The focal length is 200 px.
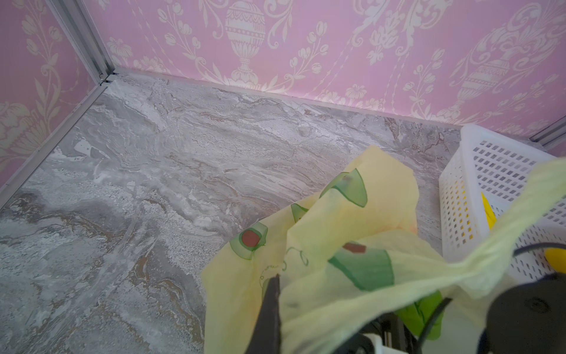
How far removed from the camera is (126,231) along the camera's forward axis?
0.872 ft

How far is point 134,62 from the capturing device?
0.463m

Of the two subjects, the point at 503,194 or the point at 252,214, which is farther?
the point at 503,194

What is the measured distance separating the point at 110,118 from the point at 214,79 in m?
0.228

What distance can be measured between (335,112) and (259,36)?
0.751 feet

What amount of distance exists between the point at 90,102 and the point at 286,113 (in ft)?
1.250

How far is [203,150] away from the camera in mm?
359

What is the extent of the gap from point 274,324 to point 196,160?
1.054 feet

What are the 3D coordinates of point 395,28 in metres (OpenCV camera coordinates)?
(0.228, -0.269, 0.393)

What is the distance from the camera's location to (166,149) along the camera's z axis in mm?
347

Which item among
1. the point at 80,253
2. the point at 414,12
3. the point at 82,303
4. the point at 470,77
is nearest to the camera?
the point at 82,303

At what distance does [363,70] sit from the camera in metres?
0.459

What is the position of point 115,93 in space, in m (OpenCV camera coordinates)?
(-0.331, -0.149, 0.397)

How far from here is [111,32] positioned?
1.368ft

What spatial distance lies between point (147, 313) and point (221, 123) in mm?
300

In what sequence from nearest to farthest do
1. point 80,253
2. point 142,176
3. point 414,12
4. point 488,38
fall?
1. point 80,253
2. point 142,176
3. point 414,12
4. point 488,38

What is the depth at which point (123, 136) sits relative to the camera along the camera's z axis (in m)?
0.346

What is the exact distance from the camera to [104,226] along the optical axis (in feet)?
0.868

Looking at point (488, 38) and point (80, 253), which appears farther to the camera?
point (488, 38)

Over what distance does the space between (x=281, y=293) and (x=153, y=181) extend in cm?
30.5

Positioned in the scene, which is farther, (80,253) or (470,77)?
(470,77)

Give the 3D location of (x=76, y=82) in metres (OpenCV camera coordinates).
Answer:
(-0.427, -0.178, 0.414)

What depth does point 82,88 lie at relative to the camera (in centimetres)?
43.0
